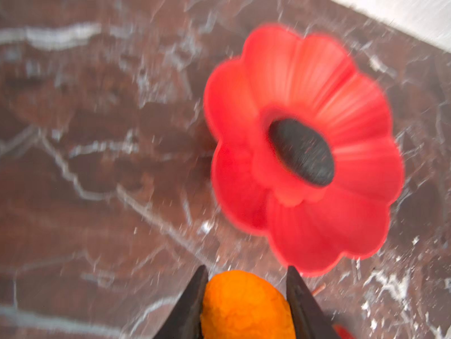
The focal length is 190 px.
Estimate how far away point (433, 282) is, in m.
0.30
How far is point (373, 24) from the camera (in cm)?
37.3
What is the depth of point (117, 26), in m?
0.21
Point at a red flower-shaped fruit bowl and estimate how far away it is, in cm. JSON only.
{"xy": [293, 78], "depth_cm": 25.0}
